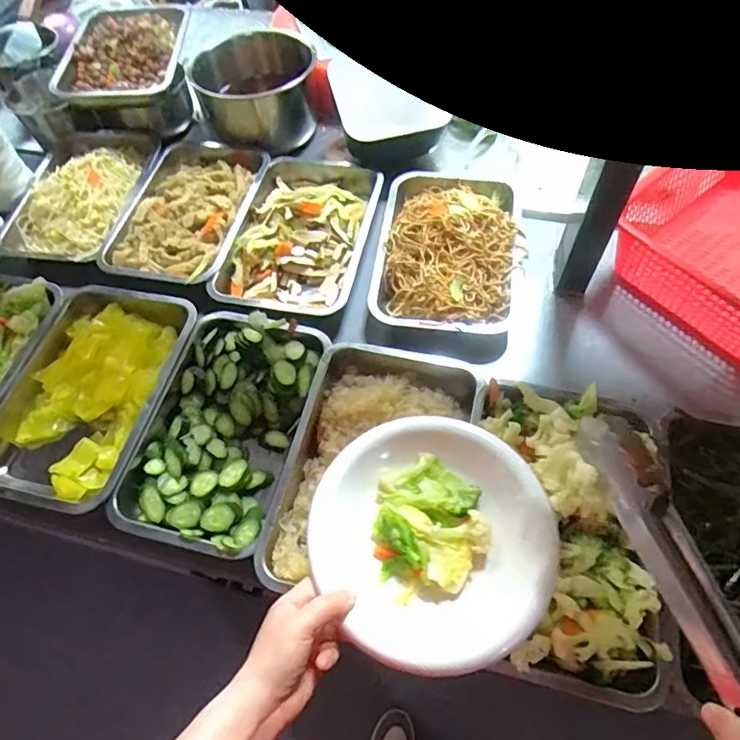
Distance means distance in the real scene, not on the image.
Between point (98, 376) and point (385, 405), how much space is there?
0.376m

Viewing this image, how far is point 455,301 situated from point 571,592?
354 mm

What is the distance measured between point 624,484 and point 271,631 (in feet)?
0.929

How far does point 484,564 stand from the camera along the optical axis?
44.9cm

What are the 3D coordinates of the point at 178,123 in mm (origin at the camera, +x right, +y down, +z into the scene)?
(-347, -446, 902)

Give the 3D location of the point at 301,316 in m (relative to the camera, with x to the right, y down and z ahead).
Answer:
(-0.093, -0.073, 0.681)

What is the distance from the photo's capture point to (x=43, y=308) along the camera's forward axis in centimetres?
71.4

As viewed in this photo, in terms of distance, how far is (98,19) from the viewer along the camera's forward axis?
0.872m

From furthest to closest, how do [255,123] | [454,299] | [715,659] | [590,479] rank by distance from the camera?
[255,123] → [454,299] → [590,479] → [715,659]

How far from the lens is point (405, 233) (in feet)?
2.276

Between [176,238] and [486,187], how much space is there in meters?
0.481

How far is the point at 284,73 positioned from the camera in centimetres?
85.0

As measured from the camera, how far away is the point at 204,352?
0.652 metres

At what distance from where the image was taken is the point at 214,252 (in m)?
0.727

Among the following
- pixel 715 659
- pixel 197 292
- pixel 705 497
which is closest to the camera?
pixel 715 659

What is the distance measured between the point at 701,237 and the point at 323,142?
632mm

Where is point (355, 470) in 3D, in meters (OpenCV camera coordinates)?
(-0.014, 0.096, 0.475)

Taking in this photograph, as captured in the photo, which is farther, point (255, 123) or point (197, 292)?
point (255, 123)

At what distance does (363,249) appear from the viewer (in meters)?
0.723

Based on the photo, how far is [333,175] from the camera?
0.833 meters

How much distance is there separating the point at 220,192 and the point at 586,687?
79.2cm

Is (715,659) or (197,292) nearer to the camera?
(715,659)

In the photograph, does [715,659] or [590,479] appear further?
[590,479]
